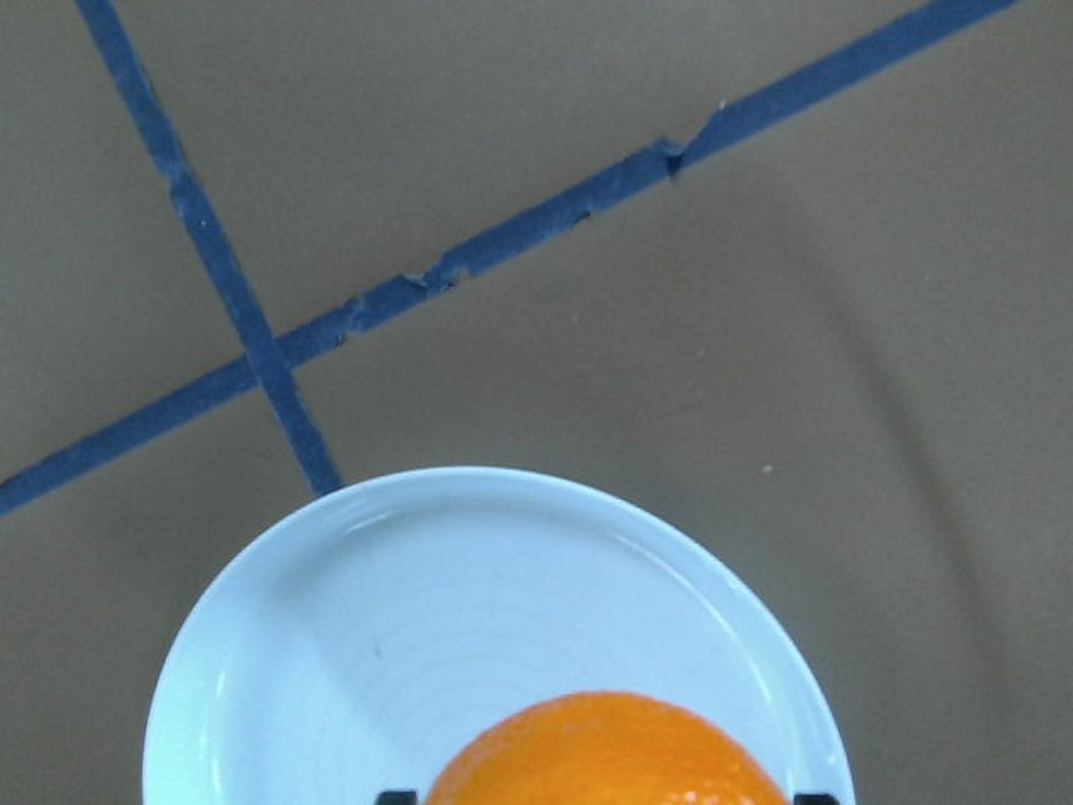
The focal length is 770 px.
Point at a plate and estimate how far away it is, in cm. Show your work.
Location: (419, 604)
Endpoints: (178, 636), (787, 636)
Apparent span = 787 - 178 = 609 px
True span ≈ 15.9 cm
Distance from the camera = focal length × true span / apparent span = 770 × 15.9 / 609 = 20.1 cm
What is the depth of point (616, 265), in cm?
20.7
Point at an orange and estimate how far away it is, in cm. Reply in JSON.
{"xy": [579, 747], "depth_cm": 13.5}
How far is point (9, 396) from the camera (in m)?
0.236
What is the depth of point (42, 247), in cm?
23.2
